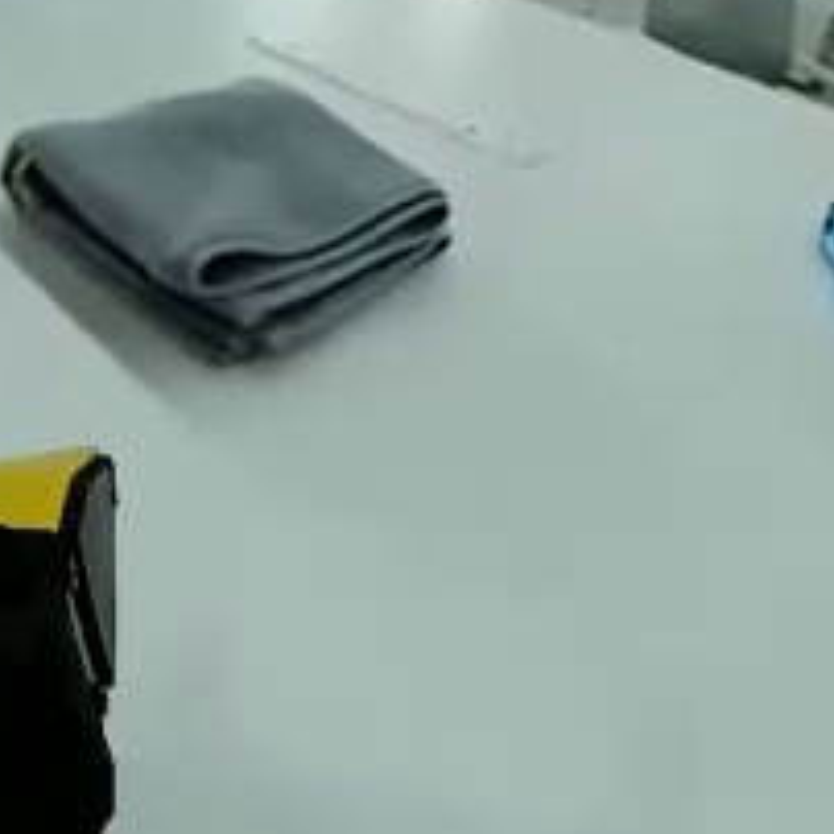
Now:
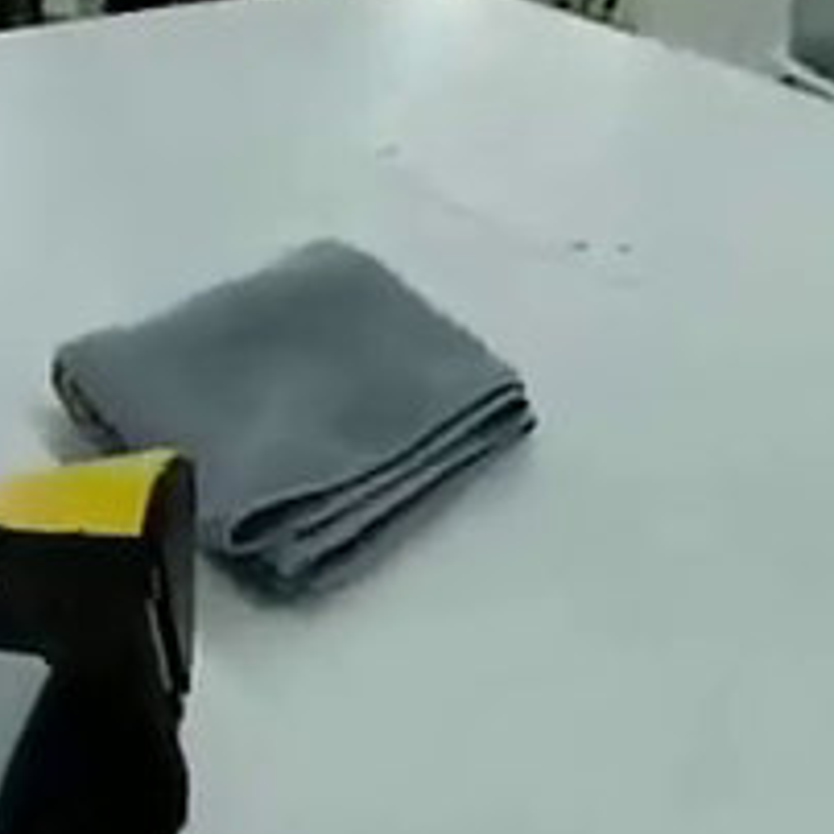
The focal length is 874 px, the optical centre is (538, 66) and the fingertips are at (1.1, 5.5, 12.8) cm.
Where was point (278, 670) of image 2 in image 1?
[228, 419]
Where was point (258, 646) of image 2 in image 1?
[209, 399]
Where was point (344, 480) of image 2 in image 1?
[294, 252]
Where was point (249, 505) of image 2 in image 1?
[214, 248]
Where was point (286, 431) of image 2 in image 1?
[237, 210]
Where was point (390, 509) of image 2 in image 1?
[334, 284]
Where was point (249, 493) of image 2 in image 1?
[213, 239]
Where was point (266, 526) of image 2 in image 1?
[227, 273]
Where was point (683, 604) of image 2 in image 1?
[604, 391]
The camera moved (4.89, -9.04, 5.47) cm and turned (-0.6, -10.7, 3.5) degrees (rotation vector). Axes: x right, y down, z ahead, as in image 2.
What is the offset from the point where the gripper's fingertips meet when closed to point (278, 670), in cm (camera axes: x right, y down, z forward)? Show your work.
Same point in image 1: (228, 419)
Lens distortion: too large to triangulate
Depth by eye ≈ 25.8 cm
Right of the camera ≈ -9.7 cm
Down from the camera ≈ 22.5 cm
Offset = (right, down, depth) - fingertips = (-9.7, 22.5, 25.8) - (1.1, 5.5, 12.8) = (-10.8, 17.0, 13.0) cm
Would closing now pinch that exact spot? no
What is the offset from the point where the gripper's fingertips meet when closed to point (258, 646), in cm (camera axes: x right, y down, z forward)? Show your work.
Same point in image 1: (209, 399)
Lens distortion: too large to triangulate
Depth by eye ≈ 26.7 cm
Right of the camera ≈ -10.7 cm
Down from the camera ≈ 22.1 cm
Offset = (right, down, depth) - fingertips = (-10.7, 22.1, 26.7) - (1.1, 5.5, 12.8) = (-11.8, 16.6, 13.9) cm
Would closing now pinch that exact spot? no
